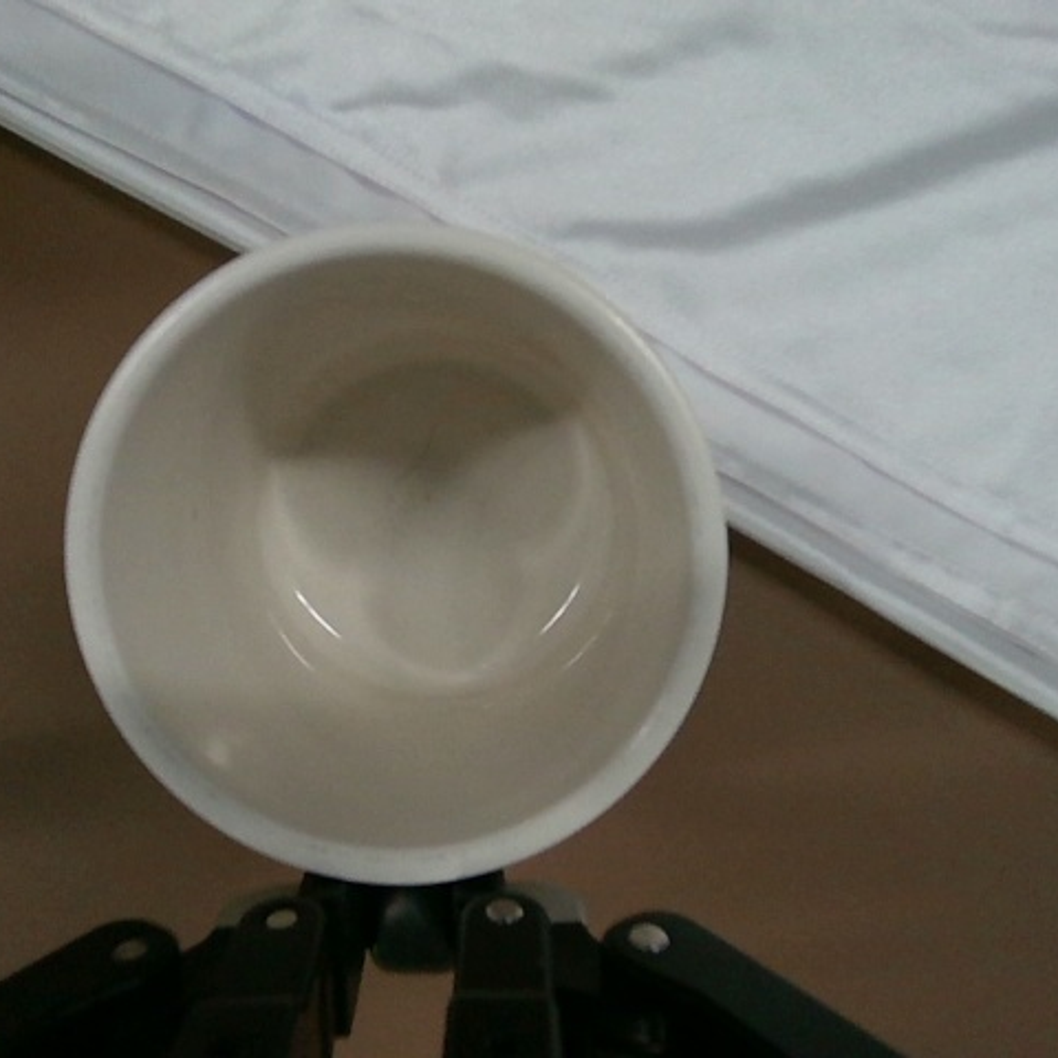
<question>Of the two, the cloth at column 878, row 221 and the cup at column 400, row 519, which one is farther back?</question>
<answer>The cloth, I'd say.</answer>
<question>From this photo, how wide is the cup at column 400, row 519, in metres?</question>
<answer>It's about 0.097 m across.</answer>
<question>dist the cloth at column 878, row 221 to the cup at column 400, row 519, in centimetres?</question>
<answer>That's roughly 17.8 cm.</answer>
